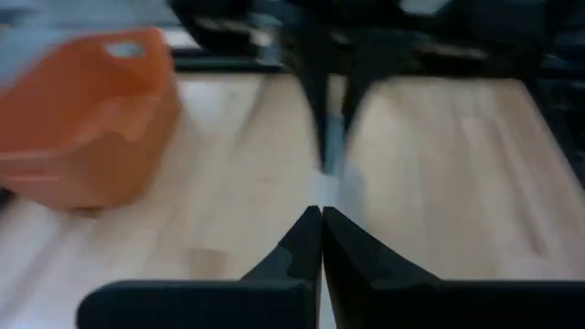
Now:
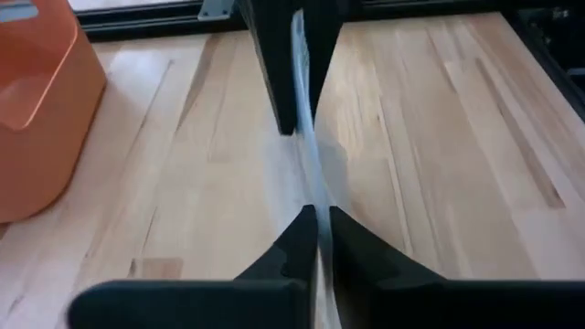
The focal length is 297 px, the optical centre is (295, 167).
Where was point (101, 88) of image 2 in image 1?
[176, 110]
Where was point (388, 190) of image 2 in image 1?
[398, 221]
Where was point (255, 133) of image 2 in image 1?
[294, 161]
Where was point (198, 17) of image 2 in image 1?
[255, 60]
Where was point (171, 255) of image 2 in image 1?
[219, 248]
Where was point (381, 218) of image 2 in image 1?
[389, 243]
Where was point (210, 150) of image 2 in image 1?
[257, 170]
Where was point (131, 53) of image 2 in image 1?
[201, 84]
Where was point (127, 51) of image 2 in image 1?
[198, 82]
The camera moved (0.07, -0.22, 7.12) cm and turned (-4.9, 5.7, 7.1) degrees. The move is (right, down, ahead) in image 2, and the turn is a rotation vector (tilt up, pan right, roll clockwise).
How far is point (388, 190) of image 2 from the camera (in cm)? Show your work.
Match in image 1: (398, 221)
Lens distortion: small
Without the rotation = (398, 221) rotated by (4.9, -5.7, -7.1) degrees = (369, 183)
Parallax in x = 369 - 388 = -19 px
Pixels from centre = 369 - 295 = 74 px
Depth = (focal length × move right - pixels from centre × move ahead) / parallax = (297 × 0.07 - 74 × 7.12) / (-19) = (20.79 - 526.88) / (-19) = -506.09 / (-19) = 26.6 cm
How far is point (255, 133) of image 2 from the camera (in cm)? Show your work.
Match in image 1: (294, 161)
Lens distortion: small
Without the rotation = (294, 161) rotated by (4.9, -5.7, -7.1) degrees = (262, 137)
Parallax in x = 262 - 255 = 7 px, too small to triangulate
Depth ≈ 32.8 cm
